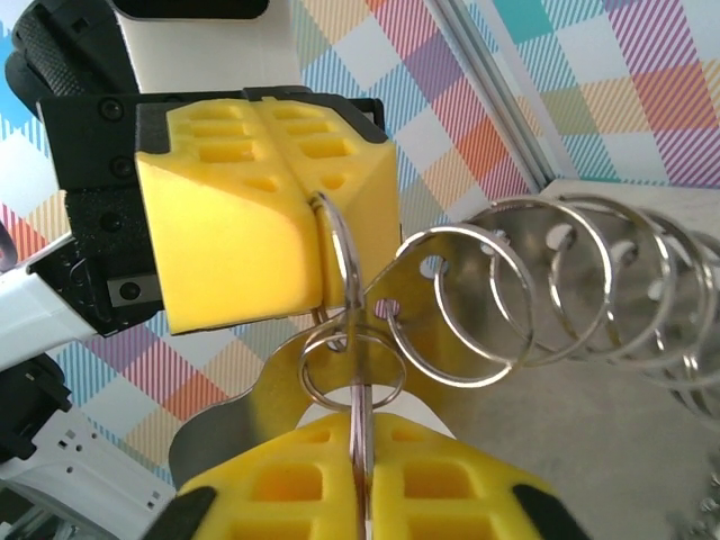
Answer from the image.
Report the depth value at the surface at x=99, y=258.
Roughly 12.8 cm.

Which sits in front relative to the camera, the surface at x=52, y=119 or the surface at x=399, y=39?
The surface at x=52, y=119, I think.

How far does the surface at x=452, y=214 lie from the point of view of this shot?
It's 84.8 cm away.

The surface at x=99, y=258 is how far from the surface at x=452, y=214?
Roughly 77.4 cm.

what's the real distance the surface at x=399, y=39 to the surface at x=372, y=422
My estimate is 78.2 cm.

